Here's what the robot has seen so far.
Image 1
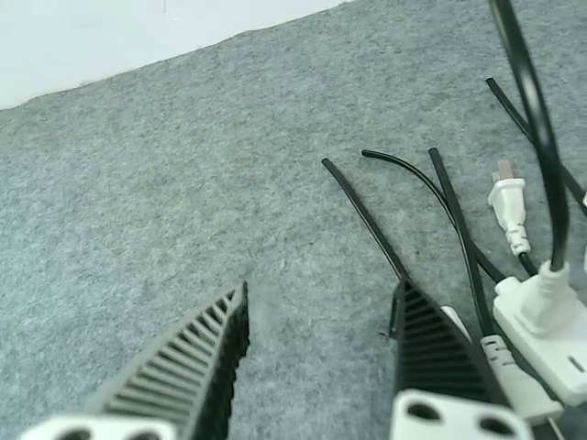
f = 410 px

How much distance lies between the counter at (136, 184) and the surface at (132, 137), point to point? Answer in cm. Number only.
6.7
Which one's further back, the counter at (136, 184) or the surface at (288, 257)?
counter at (136, 184)
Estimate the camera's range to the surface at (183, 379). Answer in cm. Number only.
8.5
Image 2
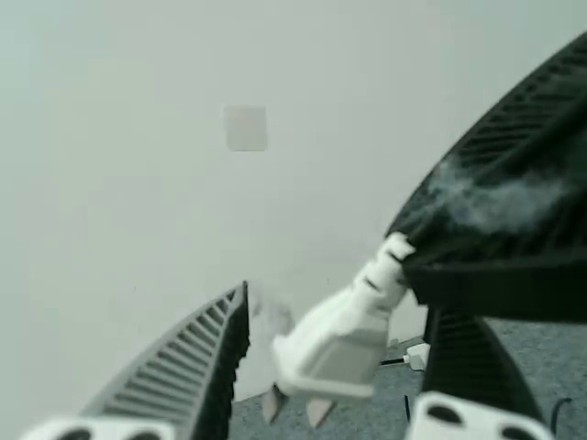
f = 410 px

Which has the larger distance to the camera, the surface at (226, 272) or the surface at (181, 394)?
surface at (226, 272)
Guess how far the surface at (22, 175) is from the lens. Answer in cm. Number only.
44.6
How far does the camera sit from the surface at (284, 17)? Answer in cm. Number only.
56.4
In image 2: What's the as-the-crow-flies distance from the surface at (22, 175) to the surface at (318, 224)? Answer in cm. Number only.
36.8
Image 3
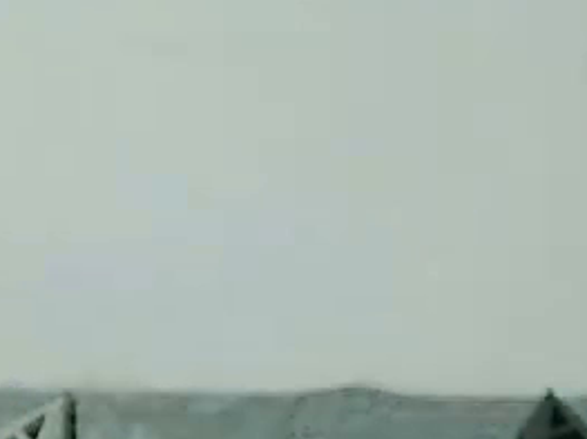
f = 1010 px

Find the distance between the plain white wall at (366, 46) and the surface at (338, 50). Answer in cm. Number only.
1.3
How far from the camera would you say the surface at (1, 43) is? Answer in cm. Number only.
48.8
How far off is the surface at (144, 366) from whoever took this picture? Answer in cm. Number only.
52.7
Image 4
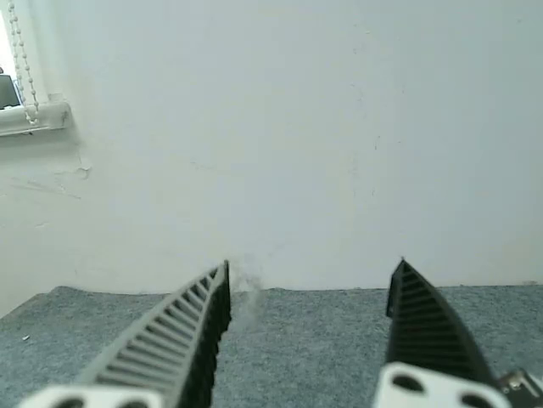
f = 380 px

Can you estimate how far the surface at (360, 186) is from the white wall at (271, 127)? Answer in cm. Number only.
12.8
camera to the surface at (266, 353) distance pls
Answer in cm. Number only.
39.1
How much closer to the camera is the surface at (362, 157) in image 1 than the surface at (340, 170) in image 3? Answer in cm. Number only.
18.2
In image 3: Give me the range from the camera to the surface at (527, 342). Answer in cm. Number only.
48.3
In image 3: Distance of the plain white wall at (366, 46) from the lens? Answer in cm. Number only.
45.5
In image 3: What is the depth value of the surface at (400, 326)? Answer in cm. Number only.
49.3
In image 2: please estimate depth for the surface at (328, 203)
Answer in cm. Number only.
60.7
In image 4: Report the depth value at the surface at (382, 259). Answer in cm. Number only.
48.2
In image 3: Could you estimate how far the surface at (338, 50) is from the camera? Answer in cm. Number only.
45.8
